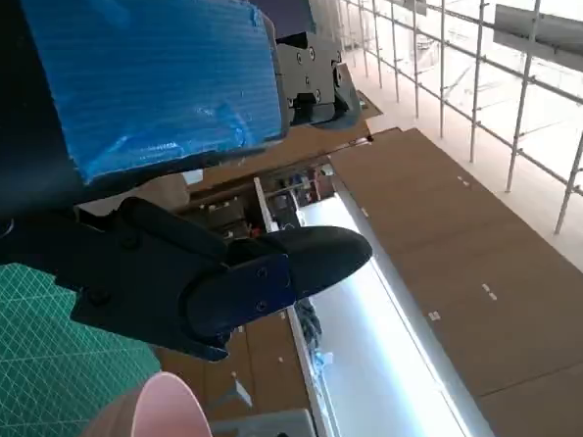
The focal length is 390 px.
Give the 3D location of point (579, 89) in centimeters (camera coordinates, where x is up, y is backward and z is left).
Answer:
(81.3, -241.2, -181.7)

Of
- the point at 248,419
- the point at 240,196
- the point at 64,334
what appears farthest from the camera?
the point at 240,196

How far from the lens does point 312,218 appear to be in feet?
10.838

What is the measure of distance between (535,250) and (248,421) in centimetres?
187.9

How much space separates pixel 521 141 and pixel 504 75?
21.12 inches

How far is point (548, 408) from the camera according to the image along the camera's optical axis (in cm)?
160.7

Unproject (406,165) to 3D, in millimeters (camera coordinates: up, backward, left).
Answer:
(442, -3187, -949)

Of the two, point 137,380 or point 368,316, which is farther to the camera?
point 368,316

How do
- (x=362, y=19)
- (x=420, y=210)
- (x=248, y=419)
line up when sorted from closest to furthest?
1. (x=248, y=419)
2. (x=420, y=210)
3. (x=362, y=19)

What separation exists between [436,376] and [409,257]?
0.716 metres

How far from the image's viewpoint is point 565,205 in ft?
8.835

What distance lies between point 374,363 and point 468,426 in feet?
2.050

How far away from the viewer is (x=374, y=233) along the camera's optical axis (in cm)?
266.6

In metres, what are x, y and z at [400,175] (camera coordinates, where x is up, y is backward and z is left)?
(0.343, -3.099, -0.875)

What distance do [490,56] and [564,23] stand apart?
786mm

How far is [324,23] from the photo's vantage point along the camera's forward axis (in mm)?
5204

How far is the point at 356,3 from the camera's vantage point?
479.6cm

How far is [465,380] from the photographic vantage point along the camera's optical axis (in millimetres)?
1775

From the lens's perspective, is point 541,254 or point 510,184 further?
point 510,184

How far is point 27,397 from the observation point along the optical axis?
31.3cm

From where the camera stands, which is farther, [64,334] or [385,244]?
[385,244]

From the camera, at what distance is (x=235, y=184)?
3577mm

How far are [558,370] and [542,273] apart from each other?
0.590 m
